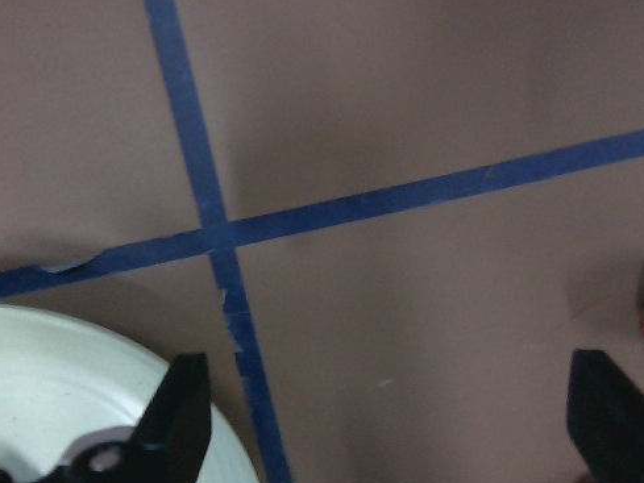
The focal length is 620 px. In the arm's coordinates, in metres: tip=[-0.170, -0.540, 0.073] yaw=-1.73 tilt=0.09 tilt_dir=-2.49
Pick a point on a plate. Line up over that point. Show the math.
Plate: at (12, 381)
Where the gripper would land: (365, 275)
Error right in the image: about -0.129 m
Error up in the image: about -0.032 m
Image right, in the arm's axes = (cos(yaw), sin(yaw)) = (cos(-1.73), sin(-1.73)) = (-0.159, -0.987)
Image up, in the arm's axes = (-sin(yaw), cos(yaw)) = (0.987, -0.159)
Move = error right * image right + error up * image up = -0.129 * (-0.159, -0.987) + (-0.032) * (0.987, -0.159) = (-0.011, 0.132) m
New position = tip + move = (-0.170, -0.540) + (-0.011, 0.132) = (-0.181, -0.408) m
Distance to move = sqrt((-0.011)^2 + 0.132^2) = 0.132 m
Already lined up (within 0.02 m)? 0.132 >= 0.02, so no
